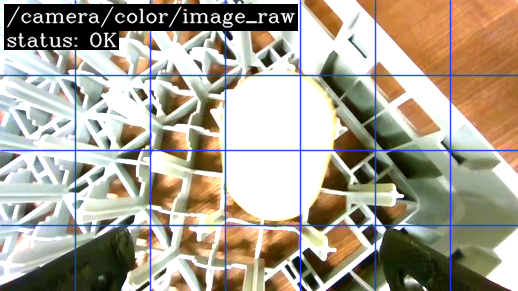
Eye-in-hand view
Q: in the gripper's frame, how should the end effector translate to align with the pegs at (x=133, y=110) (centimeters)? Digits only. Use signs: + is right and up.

(-9.3, 1.3)

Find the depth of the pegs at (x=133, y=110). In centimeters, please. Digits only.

19.8

